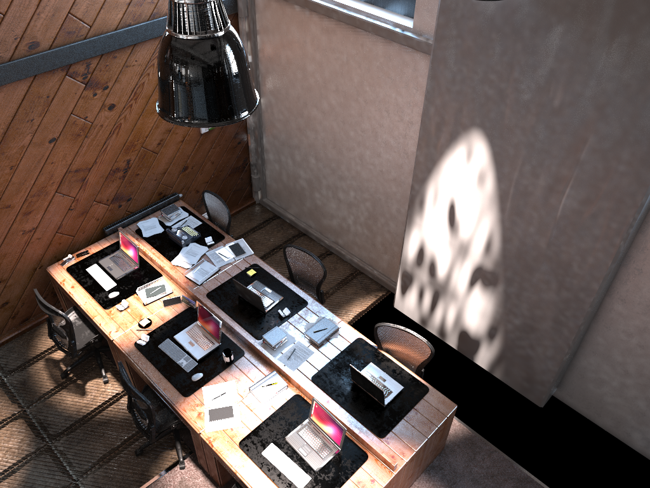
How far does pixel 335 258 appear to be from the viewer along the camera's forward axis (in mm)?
7328

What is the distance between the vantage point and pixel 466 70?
172 inches

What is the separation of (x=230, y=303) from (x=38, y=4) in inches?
125

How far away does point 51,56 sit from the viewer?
509cm

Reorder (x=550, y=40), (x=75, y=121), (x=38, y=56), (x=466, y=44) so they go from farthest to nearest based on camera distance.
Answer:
(x=75, y=121)
(x=38, y=56)
(x=466, y=44)
(x=550, y=40)

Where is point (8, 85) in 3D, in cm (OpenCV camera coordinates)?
(-280, -140, 499)

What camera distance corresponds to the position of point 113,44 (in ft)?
17.9

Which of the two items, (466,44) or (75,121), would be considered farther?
(75,121)

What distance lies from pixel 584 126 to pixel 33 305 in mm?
5800

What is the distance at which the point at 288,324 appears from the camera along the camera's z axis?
5534 millimetres

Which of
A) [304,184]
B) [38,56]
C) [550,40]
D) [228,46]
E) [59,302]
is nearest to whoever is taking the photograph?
[228,46]

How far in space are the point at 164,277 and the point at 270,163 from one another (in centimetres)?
236

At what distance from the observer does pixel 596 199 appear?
4.12 metres

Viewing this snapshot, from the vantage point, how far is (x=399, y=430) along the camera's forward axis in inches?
185

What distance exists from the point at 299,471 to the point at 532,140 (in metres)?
3.11

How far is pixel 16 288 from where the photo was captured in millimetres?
6036

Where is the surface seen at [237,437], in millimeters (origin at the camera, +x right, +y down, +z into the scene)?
(-718, 1590, 4631)

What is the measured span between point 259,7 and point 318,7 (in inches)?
39.6

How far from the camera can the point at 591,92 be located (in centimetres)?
378

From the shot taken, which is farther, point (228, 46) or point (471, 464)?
point (471, 464)

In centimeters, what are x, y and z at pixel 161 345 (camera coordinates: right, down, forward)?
(-153, 96, 529)

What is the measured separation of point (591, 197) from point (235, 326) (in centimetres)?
327
